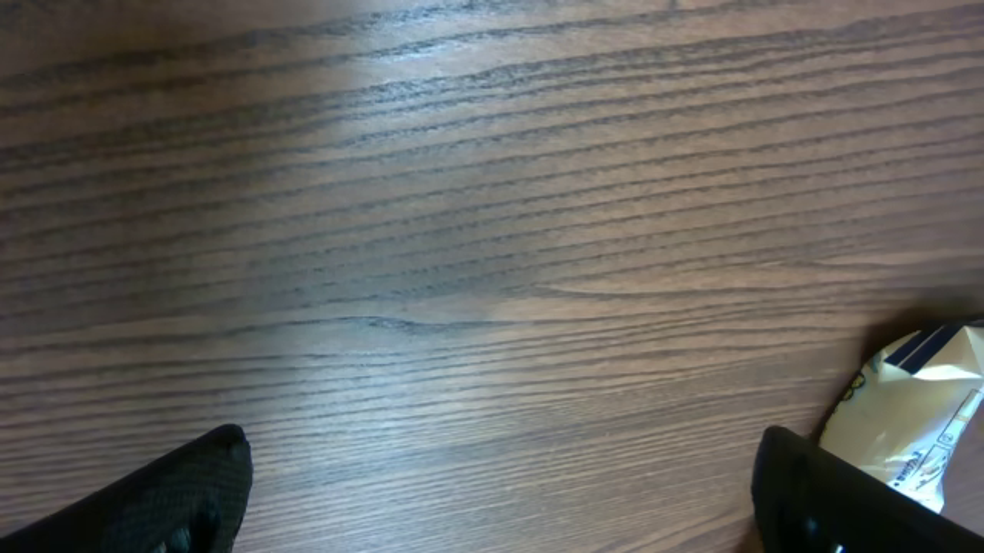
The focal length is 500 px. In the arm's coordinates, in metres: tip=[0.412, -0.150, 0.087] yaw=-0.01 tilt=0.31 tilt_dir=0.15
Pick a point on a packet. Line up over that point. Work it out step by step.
Packet: at (910, 401)
Spot straight below the gripper: (412, 273)
Offset right in the image ≈ 0.257 m
Offset up in the image ≈ -0.095 m
Image right, in the arm's axes = (cos(yaw), sin(yaw)) = (cos(-0.01), sin(-0.01)) = (1.000, -0.010)
Image up, in the arm's axes = (-sin(yaw), cos(yaw)) = (0.010, 1.000)
Move = offset right × image right + offset up × image up = 0.257 × (1.000, -0.010) + (-0.095) × (0.010, 1.000) = (0.256, -0.098) m
Goal = tip + move = (0.412, -0.150) + (0.256, -0.098) = (0.668, -0.248) m
Length of the move = √(0.256² + (-0.098)²) = 0.274 m
Lined up to begin with (within 0.02 m)? 0.274 ≥ 0.02, so no
